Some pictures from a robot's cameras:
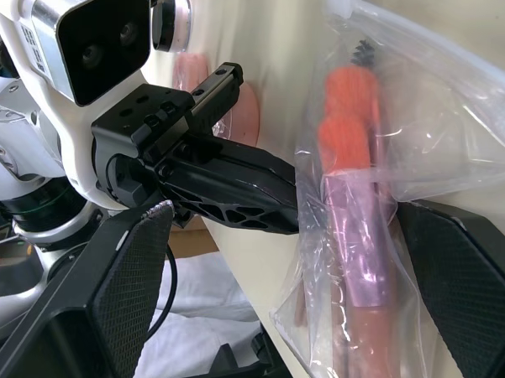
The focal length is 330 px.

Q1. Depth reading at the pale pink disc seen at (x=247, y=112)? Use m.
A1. 0.180

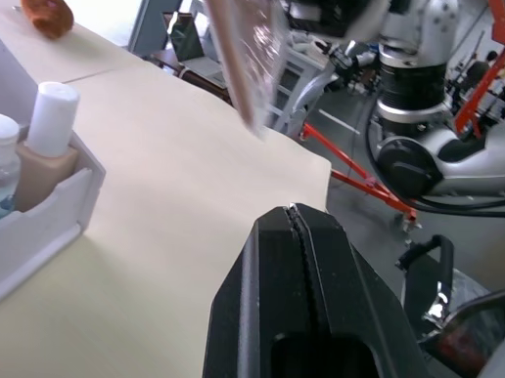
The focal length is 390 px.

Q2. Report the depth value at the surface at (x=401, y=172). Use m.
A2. 0.399

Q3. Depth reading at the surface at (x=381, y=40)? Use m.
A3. 0.316

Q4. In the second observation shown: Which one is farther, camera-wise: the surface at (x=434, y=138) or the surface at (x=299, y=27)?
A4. surface at (x=434, y=138)

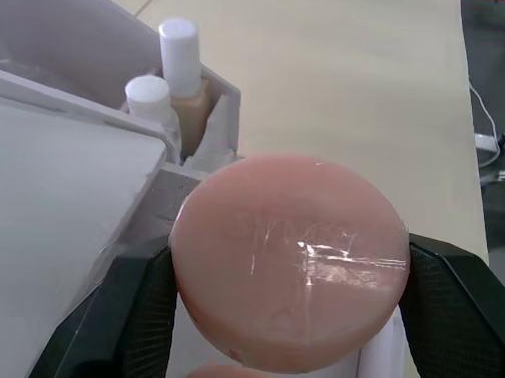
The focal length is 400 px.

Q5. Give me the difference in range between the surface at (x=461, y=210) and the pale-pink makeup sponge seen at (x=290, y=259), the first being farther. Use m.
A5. 0.233

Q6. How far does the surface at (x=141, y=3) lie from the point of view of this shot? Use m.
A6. 0.516

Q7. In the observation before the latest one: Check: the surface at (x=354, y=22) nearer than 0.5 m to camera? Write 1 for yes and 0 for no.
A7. 1

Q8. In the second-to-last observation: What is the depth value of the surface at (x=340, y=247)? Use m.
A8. 0.073

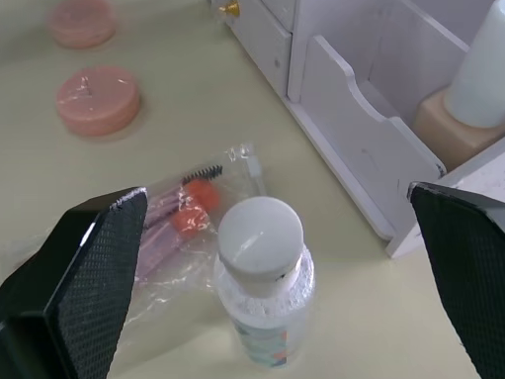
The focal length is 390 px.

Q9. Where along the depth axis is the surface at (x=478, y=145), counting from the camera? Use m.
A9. 0.155

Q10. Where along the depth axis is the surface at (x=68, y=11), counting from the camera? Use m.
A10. 0.310

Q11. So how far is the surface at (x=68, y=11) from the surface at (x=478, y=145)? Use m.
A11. 0.317

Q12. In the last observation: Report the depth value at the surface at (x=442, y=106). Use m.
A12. 0.164

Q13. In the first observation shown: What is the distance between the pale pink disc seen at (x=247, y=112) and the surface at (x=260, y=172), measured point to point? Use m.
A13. 0.071

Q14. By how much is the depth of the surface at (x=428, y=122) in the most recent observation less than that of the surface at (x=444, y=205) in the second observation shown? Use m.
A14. 0.217

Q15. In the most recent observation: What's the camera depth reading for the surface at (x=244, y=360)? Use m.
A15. 0.181

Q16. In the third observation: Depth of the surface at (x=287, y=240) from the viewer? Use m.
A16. 0.089

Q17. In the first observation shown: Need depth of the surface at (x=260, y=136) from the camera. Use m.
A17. 0.176

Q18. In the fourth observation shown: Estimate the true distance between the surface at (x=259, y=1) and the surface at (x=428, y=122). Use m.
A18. 0.127

